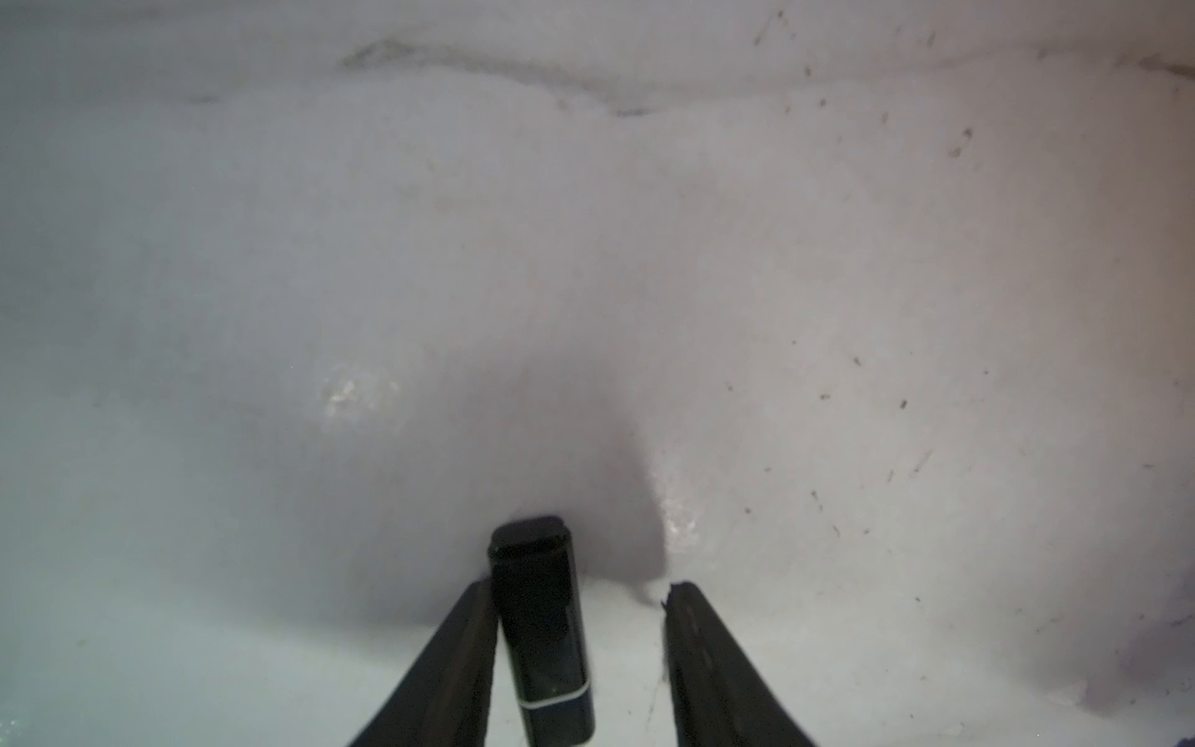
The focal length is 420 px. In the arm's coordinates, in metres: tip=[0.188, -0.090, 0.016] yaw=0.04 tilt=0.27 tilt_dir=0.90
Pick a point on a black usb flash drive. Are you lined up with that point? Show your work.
Black usb flash drive: pixel (533, 569)
Spot straight below the gripper: (589, 594)
Offset right in the picture ≈ -0.012 m
Offset up in the picture ≈ 0.016 m
Picture right, in the arm's axes = (cos(yaw), sin(yaw)) = (cos(0.04), sin(0.04)) = (0.999, 0.040)
Picture up, in the arm's axes = (-sin(yaw), cos(yaw)) = (-0.040, 0.999)
Move = offset right × picture right + offset up × picture up = -0.012 × (0.999, 0.040) + 0.016 × (-0.040, 0.999) = (-0.013, 0.016) m
New position = tip + move = (0.188, -0.090) + (-0.013, 0.016) = (0.175, -0.074) m
Length of the move = √((-0.013)² + 0.016²) = 0.021 m
Lined up (within 0.02 m)? 0.021 ≥ 0.02, so no
